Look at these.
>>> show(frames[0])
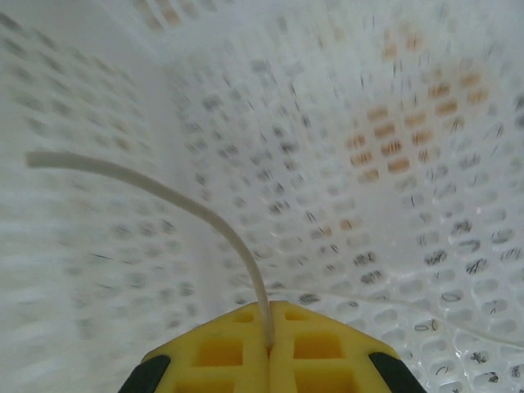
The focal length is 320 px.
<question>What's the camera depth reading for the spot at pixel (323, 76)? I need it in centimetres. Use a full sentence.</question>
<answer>From the lens, the spot at pixel (323, 76) is about 17.1 cm away.</answer>
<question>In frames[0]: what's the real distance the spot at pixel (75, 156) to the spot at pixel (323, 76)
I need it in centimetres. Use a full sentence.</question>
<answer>The vector from the spot at pixel (75, 156) to the spot at pixel (323, 76) has a length of 12.5 cm.</answer>
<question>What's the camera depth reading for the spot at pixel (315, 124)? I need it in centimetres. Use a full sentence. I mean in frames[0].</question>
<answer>Measured from the camera, the spot at pixel (315, 124) is 16.9 cm away.</answer>
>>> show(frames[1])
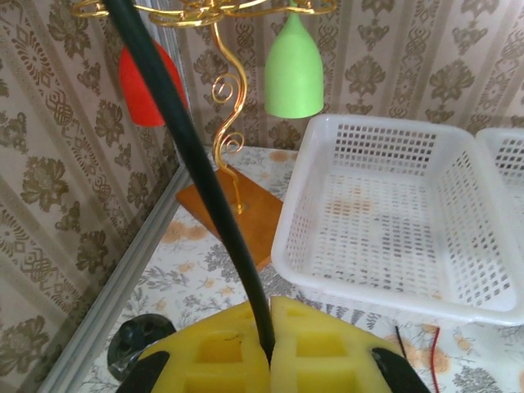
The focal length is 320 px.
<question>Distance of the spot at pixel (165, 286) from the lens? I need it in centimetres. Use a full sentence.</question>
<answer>The depth at the spot at pixel (165, 286) is 44.8 cm.</answer>
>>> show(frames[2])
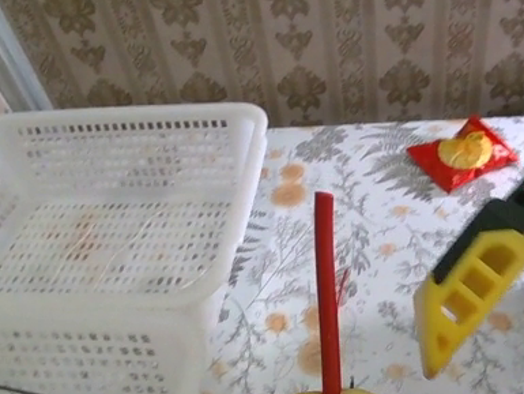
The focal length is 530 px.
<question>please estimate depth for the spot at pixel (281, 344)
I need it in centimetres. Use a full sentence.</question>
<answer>The image puts the spot at pixel (281, 344) at a depth of 47.2 cm.</answer>
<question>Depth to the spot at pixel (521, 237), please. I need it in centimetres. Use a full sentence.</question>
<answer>Seen from the camera, the spot at pixel (521, 237) lies at a depth of 17.9 cm.</answer>
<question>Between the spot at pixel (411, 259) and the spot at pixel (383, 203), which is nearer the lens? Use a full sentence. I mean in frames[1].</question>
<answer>Out of the spot at pixel (383, 203) and the spot at pixel (411, 259), closest to the camera is the spot at pixel (411, 259).</answer>
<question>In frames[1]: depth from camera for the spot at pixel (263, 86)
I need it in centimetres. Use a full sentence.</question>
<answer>From the look of it, the spot at pixel (263, 86) is 60.5 cm from the camera.</answer>
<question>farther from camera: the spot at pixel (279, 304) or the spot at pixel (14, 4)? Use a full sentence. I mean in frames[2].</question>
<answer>Of the pair the spot at pixel (279, 304) and the spot at pixel (14, 4), the one farther out is the spot at pixel (14, 4).</answer>
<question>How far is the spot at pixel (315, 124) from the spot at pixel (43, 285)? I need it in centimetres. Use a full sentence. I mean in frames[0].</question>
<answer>distance from the spot at pixel (315, 124) to the spot at pixel (43, 285) is roughly 13.6 cm</answer>
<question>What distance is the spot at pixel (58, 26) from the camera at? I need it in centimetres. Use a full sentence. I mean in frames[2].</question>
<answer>The spot at pixel (58, 26) lies at roughly 74.0 cm from the camera.</answer>
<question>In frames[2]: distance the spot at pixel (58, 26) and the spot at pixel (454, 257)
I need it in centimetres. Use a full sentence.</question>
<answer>The segment joining the spot at pixel (58, 26) and the spot at pixel (454, 257) has a length of 69.0 cm.</answer>
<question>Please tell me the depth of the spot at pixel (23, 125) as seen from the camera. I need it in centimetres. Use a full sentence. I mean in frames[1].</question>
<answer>Measured from the camera, the spot at pixel (23, 125) is 34.3 cm away.</answer>
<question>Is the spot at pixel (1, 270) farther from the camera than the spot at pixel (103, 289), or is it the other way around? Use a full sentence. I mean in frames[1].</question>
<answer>When the spot at pixel (1, 270) and the spot at pixel (103, 289) are compared by camera distance, the farther is the spot at pixel (103, 289).</answer>
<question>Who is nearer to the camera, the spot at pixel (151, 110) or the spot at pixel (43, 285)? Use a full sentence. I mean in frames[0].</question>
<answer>Out of the spot at pixel (151, 110) and the spot at pixel (43, 285), closest to the camera is the spot at pixel (43, 285).</answer>
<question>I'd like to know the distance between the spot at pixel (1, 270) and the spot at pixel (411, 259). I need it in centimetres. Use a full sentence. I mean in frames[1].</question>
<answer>As the crow flies, the spot at pixel (1, 270) to the spot at pixel (411, 259) is 51.0 cm.</answer>
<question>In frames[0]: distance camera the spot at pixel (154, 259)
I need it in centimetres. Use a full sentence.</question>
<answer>The range from the camera to the spot at pixel (154, 259) is 14.0 cm.</answer>
